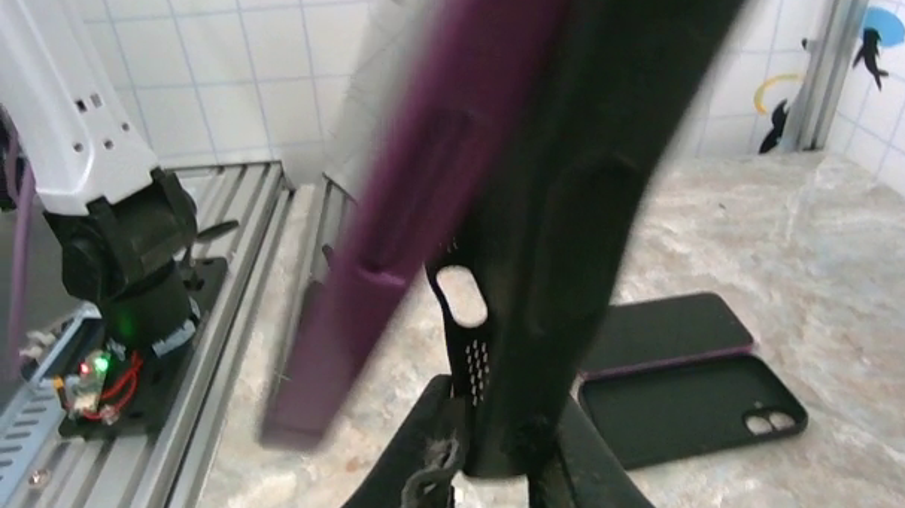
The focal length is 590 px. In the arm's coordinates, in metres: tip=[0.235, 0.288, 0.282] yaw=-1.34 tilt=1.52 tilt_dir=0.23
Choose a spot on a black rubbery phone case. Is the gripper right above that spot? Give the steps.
Black rubbery phone case: pixel (595, 160)
Where the gripper would land: below the picture
Gap right in the picture ≈ 0.010 m
Gap up in the picture ≈ -0.017 m, ignoring height (the point only appears above the landing spot because of the viewpoint)
Picture right, in the arm's axes = (cos(yaw), sin(yaw)) = (cos(-1.34), sin(-1.34)) = (0.229, -0.973)
Picture up, in the arm's axes = (-sin(yaw), cos(yaw)) = (0.973, 0.229)
Move = gap right · picture right + gap up · picture up = 0.010 · (0.229, -0.973) + (-0.017) · (0.973, 0.229) = (-0.014, -0.014) m
New position = tip + move = (0.235, 0.288) + (-0.014, -0.014) = (0.221, 0.274) m
Length of the move = √((-0.014)² + (-0.014)²) = 0.01980 m
Lined up (within 0.02 m)? 0.01980 < 0.02, so yes
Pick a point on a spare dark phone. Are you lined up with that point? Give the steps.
Spare dark phone: pixel (673, 329)
Where the gripper would land: below the picture
Gap right in the picture ≈ 0.147 m
Gap up in the picture ≈ 0.296 m
Picture right, in the arm's axes = (cos(yaw), sin(yaw)) = (cos(-1.34), sin(-1.34)) = (0.229, -0.973)
Picture up, in the arm's axes = (-sin(yaw), cos(yaw)) = (0.973, 0.229)
Move = gap right · picture right + gap up · picture up = 0.147 · (0.229, -0.973) + 0.296 · (0.973, 0.229) = (0.322, -0.075) m
New position = tip + move = (0.235, 0.288) + (0.322, -0.075) = (0.557, 0.213) m
Length of the move = √(0.322² + (-0.075)²) = 0.331 m
Lined up (within 0.02 m)? 0.331 ≥ 0.02, so no
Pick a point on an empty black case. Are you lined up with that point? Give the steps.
Empty black case: pixel (695, 407)
Where the gripper would land: below the picture
Gap right in the picture ≈ 0.144 m
Gap up in the picture ≈ 0.223 m
Picture right, in the arm's axes = (cos(yaw), sin(yaw)) = (cos(-1.34), sin(-1.34)) = (0.229, -0.973)
Picture up, in the arm's axes = (-sin(yaw), cos(yaw)) = (0.973, 0.229)
Move = gap right · picture right + gap up · picture up = 0.144 · (0.229, -0.973) + 0.223 · (0.973, 0.229) = (0.250, -0.089) m
New position = tip + move = (0.235, 0.288) + (0.250, -0.089) = (0.485, 0.199) m
Length of the move = √(0.250² + (-0.089)²) = 0.265 m
Lined up (within 0.02 m)? 0.265 ≥ 0.02, so no
